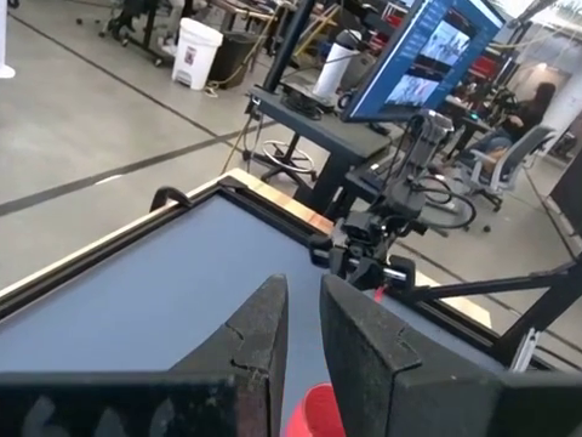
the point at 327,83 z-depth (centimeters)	149
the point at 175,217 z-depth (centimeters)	81
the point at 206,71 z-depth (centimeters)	416
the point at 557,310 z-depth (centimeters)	80
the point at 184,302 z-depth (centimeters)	63
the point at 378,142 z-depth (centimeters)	142
